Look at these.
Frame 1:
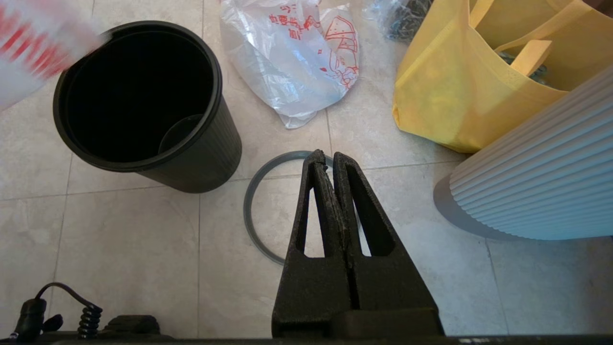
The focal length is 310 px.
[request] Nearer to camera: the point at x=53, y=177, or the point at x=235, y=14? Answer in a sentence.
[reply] Comparing how far the point at x=53, y=177 and the point at x=235, y=14 are from the camera, the nearer is the point at x=235, y=14.
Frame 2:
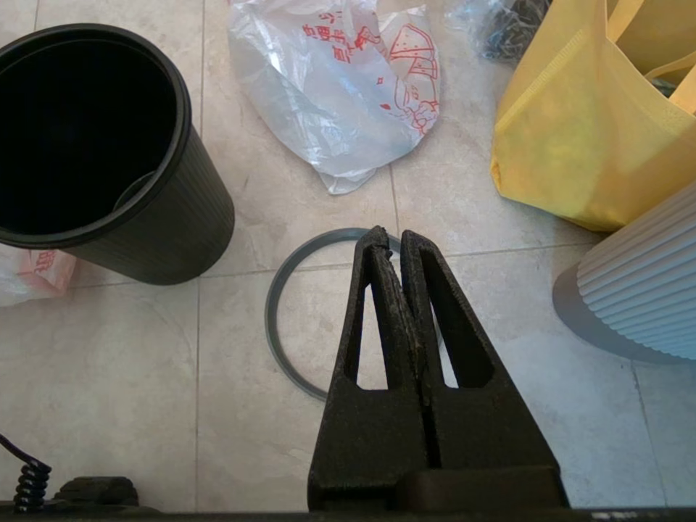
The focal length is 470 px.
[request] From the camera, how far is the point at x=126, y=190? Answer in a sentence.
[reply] The z-distance from the camera to the point at x=126, y=190 is 0.654 metres.
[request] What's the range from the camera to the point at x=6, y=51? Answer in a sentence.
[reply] Measured from the camera, the point at x=6, y=51 is 0.450 metres away.
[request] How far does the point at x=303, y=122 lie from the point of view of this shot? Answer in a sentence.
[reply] The distance from the camera to the point at x=303, y=122 is 0.626 metres.
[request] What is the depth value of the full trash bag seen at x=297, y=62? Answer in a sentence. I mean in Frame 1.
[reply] From the lens, the full trash bag seen at x=297, y=62 is about 0.609 metres away.
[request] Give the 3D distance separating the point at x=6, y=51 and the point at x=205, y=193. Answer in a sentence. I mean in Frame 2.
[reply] Measured point to point, the point at x=6, y=51 and the point at x=205, y=193 are 0.226 metres apart.
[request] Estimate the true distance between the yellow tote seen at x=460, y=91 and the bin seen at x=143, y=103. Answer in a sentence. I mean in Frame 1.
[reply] The Euclidean distance from the yellow tote seen at x=460, y=91 to the bin seen at x=143, y=103 measures 0.592 metres.
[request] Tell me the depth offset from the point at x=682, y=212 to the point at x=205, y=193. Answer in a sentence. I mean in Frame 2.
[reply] The distance from the camera to the point at x=205, y=193 minus the distance to the point at x=682, y=212 comes out to 0.146 metres.
